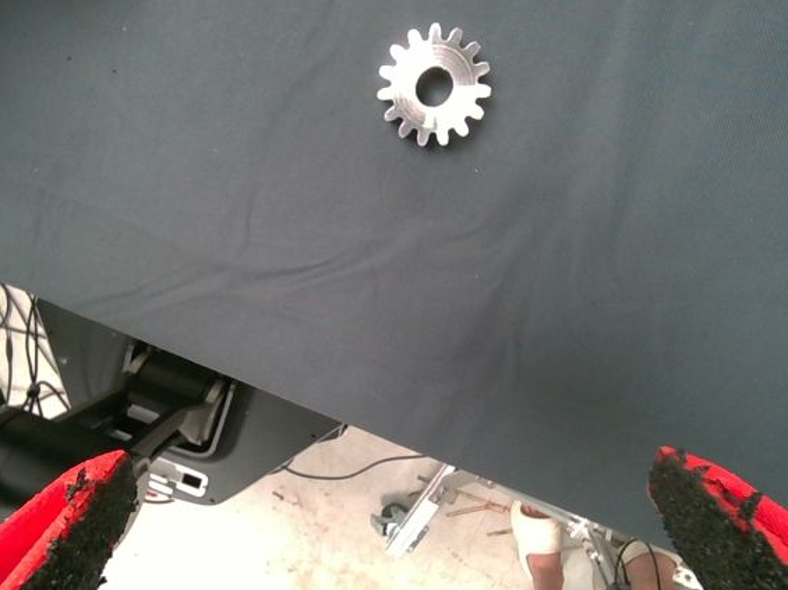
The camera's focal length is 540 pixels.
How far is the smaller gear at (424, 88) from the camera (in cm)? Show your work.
True size ≈ 4.9 cm
Opposite edges: (388, 101), (488, 66)
Size in pixels = √((488 − 388)² + (101 − 66)²) = 106 px
Depth = focal length × true size / size in pixels = 540 × 4.9 / 106 = 25.0 cm
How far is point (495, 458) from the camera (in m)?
0.34
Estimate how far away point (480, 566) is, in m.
1.53
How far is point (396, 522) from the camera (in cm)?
139.3
